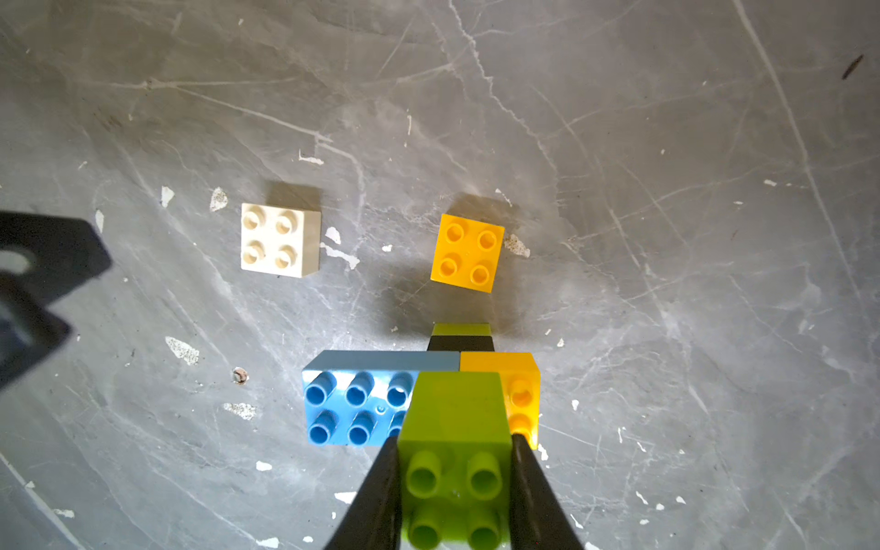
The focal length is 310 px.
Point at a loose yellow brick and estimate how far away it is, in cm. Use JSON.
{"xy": [466, 252], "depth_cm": 13.4}
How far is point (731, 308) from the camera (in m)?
0.159
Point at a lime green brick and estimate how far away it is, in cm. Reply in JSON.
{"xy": [455, 404], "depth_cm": 9.3}
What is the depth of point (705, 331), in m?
0.162
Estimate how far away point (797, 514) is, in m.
0.182
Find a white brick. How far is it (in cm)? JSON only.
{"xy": [277, 239], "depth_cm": 14.1}
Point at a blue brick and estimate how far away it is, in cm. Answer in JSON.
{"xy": [356, 404], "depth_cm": 11.9}
